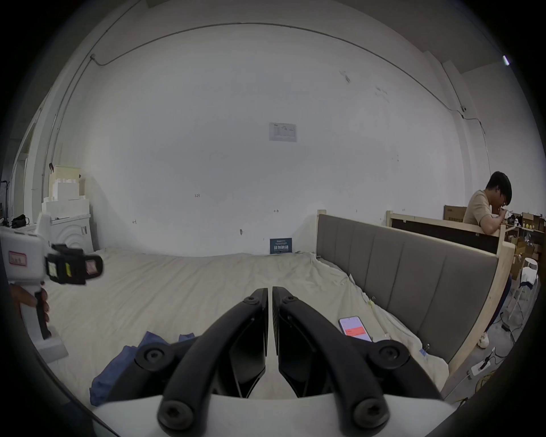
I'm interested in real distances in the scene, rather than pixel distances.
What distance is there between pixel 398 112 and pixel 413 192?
40.13 inches

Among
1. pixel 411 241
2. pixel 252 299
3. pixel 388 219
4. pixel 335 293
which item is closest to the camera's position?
pixel 252 299

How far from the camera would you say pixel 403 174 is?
1.389 m

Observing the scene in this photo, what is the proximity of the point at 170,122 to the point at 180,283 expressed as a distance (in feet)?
4.090

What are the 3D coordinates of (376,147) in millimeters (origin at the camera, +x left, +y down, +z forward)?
(-1035, -720, 1306)

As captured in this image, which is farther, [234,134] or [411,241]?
[234,134]

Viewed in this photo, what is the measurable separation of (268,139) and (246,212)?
1.952 feet

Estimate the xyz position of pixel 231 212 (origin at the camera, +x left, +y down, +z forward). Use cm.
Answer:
(31.7, -4.6, 118.9)

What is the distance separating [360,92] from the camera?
122.3 centimetres

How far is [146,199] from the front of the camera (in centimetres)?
106.9

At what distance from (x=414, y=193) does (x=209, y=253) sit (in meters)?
2.292

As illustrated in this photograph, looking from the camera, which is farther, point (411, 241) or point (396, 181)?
point (396, 181)

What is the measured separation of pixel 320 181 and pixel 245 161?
62.1 cm

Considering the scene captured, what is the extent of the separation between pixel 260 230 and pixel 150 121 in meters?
1.391

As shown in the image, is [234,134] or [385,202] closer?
[234,134]

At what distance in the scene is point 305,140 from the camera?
121.0cm

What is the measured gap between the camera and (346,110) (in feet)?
4.021

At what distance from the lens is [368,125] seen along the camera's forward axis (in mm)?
1272

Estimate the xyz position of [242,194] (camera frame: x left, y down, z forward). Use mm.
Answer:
(228, -182, 1188)

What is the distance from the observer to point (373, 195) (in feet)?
4.428

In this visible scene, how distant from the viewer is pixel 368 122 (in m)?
1.269

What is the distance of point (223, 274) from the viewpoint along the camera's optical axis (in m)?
0.843

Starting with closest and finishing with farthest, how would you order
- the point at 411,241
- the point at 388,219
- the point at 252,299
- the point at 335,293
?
the point at 252,299 → the point at 411,241 → the point at 335,293 → the point at 388,219
